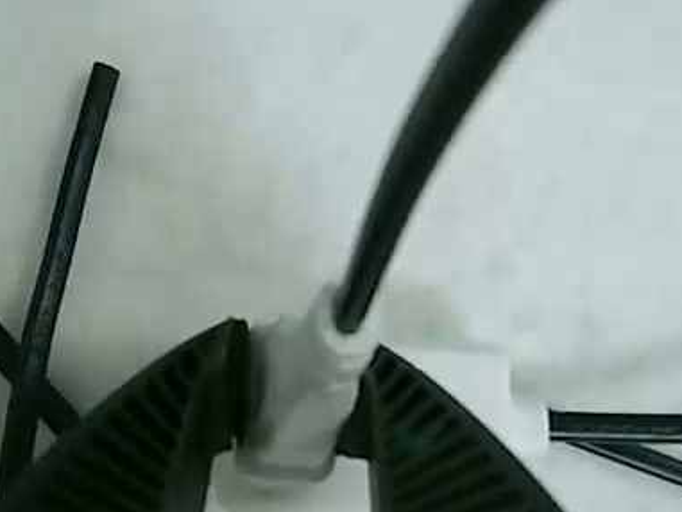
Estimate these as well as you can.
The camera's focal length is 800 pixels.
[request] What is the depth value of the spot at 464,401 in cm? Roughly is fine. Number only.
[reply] 14
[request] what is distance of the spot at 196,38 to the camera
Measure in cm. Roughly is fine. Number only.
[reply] 15
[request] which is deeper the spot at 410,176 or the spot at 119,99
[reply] spot at 119,99
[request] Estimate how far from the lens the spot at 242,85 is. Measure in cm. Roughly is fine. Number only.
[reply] 15
